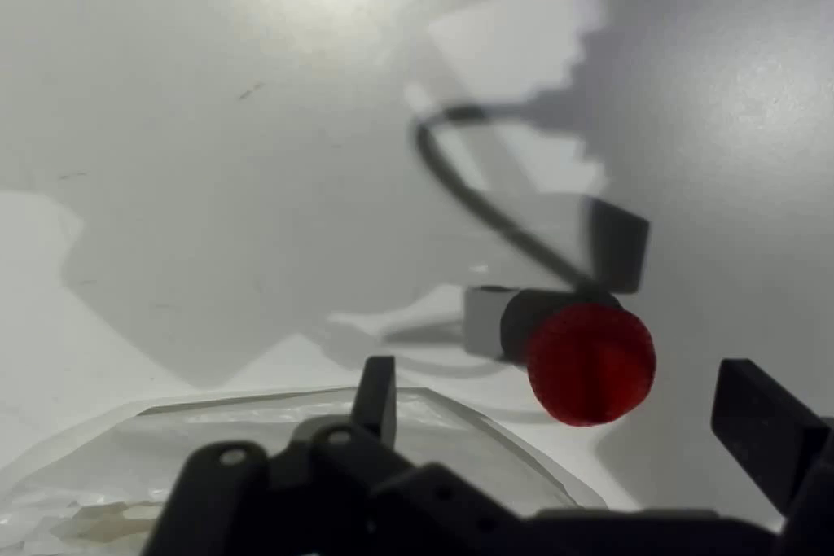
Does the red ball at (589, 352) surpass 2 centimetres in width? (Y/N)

Y

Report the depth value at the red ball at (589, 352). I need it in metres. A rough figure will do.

0.20 metres

